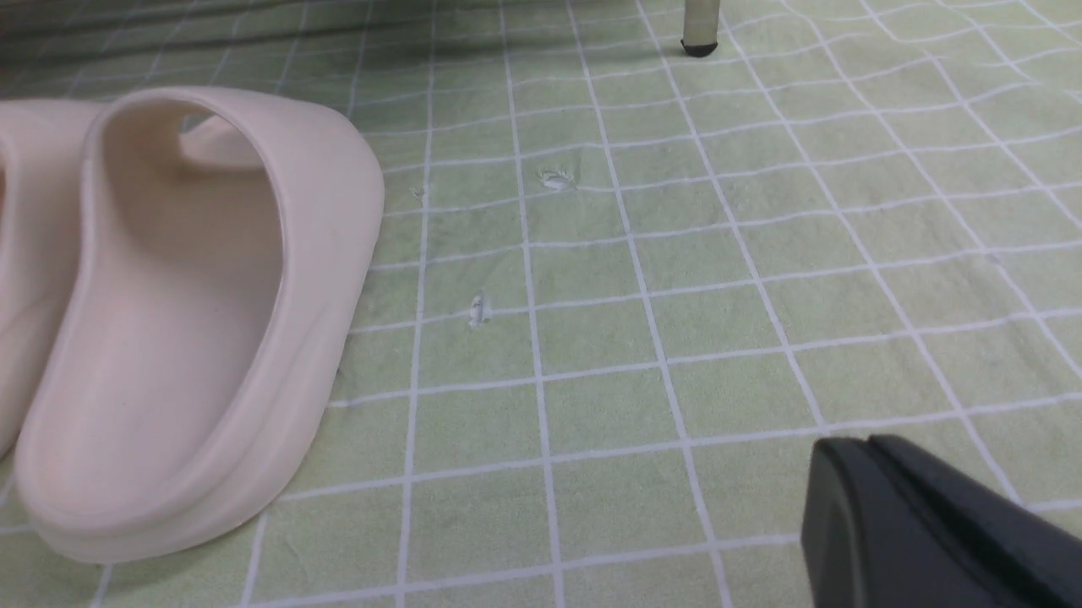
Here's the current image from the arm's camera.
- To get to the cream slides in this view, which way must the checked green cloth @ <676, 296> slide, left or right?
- Left.
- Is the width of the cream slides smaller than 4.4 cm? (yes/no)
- No.
